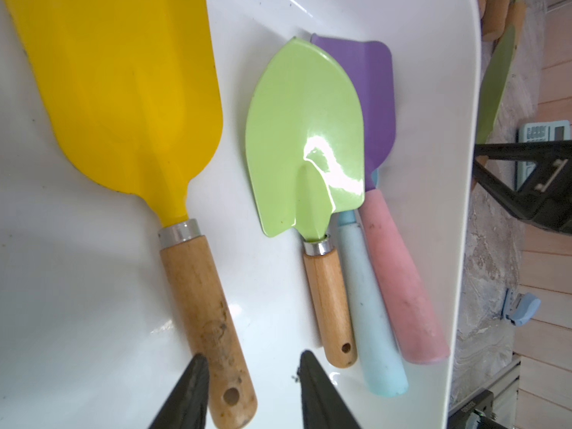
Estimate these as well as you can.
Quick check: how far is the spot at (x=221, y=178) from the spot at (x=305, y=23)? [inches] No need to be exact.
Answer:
Around 4 inches, point to point.
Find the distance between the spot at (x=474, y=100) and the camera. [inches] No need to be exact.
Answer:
That's 7 inches.
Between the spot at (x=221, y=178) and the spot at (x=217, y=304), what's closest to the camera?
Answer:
Going with the spot at (x=217, y=304).
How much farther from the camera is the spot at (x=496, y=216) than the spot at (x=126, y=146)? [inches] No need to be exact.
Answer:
14 inches farther.
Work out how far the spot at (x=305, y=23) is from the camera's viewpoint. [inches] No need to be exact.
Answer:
I'd say 7 inches.
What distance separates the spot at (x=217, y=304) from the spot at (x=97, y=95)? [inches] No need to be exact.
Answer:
roughly 4 inches
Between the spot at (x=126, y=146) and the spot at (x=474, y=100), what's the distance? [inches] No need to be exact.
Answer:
It comes to 8 inches.
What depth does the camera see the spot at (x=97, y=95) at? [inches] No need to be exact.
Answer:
Roughly 4 inches from the viewpoint.
